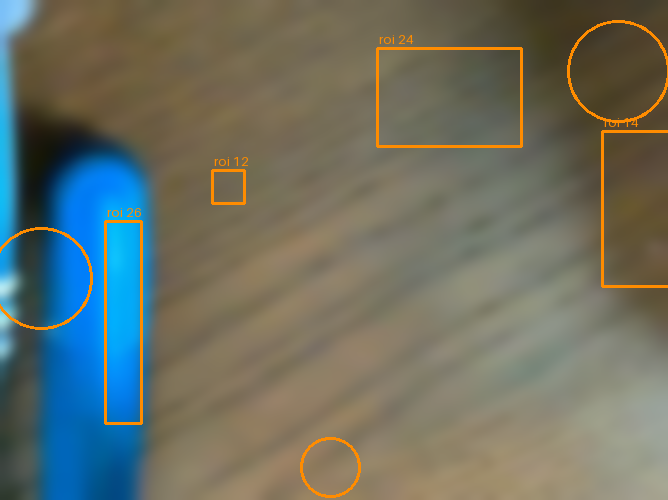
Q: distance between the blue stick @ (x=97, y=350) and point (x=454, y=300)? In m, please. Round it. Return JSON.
{"estimate_m": 0.05}
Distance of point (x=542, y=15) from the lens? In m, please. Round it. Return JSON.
{"estimate_m": 0.10}
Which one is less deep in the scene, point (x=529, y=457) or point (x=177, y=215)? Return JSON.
{"estimate": "point (x=177, y=215)"}
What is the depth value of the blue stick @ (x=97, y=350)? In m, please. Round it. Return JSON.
{"estimate_m": 0.10}
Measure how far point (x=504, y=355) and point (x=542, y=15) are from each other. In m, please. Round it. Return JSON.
{"estimate_m": 0.04}
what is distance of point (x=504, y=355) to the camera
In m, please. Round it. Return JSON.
{"estimate_m": 0.12}
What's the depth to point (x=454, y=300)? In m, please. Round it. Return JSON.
{"estimate_m": 0.11}
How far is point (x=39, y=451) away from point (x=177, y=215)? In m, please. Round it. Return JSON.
{"estimate_m": 0.03}
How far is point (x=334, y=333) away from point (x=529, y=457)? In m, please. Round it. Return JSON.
{"estimate_m": 0.04}
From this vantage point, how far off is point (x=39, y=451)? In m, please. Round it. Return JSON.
{"estimate_m": 0.10}
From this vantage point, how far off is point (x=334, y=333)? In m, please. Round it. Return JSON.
{"estimate_m": 0.11}
